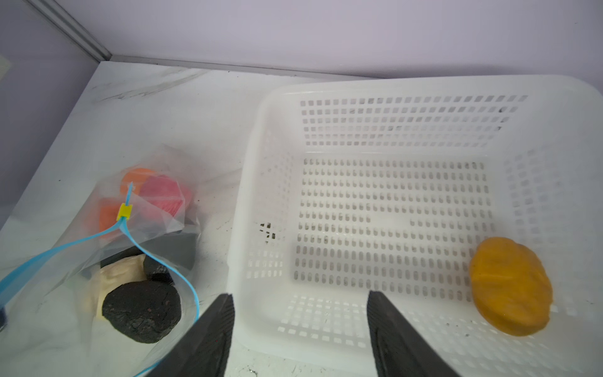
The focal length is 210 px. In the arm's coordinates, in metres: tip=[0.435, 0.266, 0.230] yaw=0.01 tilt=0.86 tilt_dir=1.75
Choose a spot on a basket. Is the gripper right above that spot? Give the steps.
Basket: pixel (424, 82)
Going straight down, the gripper lands at: (324, 281)
Gap right in the picture ≈ 0.128 m
Gap up in the picture ≈ 0.196 m
Picture right, in the arm's axes = (cos(yaw), sin(yaw)) = (cos(0.01), sin(0.01)) = (1.000, 0.010)
Picture up, in the arm's axes = (-sin(yaw), cos(yaw)) = (-0.010, 1.000)
Move = gap right × picture right + gap up × picture up = 0.128 × (1.000, 0.010) + 0.196 × (-0.010, 1.000) = (0.126, 0.197) m
Target = tip + move = (0.435, 0.266) + (0.126, 0.197) = (0.561, 0.463) m
Length of the move = √(0.126² + 0.197²) = 0.234 m
Lined up (within 0.02 m)? 0.234 ≥ 0.02, so no
